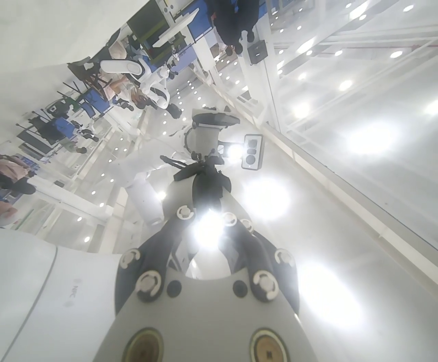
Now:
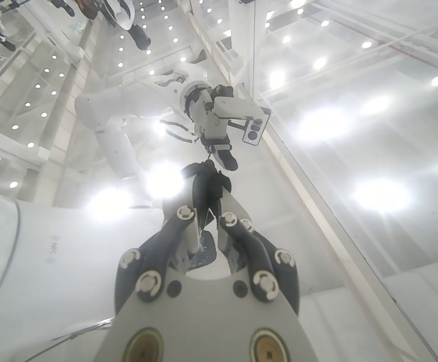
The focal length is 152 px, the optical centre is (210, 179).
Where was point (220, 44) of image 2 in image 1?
[240, 97]
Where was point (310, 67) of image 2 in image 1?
[335, 91]
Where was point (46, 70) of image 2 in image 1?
[116, 148]
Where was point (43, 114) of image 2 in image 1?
[111, 180]
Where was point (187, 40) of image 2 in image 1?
[212, 103]
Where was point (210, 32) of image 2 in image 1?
[231, 92]
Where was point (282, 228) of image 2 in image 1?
[359, 275]
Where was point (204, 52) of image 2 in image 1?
[227, 107]
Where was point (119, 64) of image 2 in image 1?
[164, 133]
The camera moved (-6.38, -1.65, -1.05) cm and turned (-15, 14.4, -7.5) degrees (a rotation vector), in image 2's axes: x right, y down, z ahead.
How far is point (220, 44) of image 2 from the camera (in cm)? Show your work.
Same point in image 1: (240, 97)
Lens distortion: small
Corrected for the turn = (240, 97) rotated by (15, -14.4, 7.5) degrees = (218, 43)
Disparity in x = 218 − 220 = -2 px, too small to triangulate
Estimated depth ≈ 562.5 cm
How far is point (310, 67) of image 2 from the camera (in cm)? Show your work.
Same point in image 1: (335, 91)
Lens distortion: small
Corrected for the turn = (335, 91) rotated by (15, -14.4, 7.5) degrees = (308, 67)
Disparity in x = 308 − 310 = -2 px, too small to triangulate
Estimated depth ≈ 503.6 cm
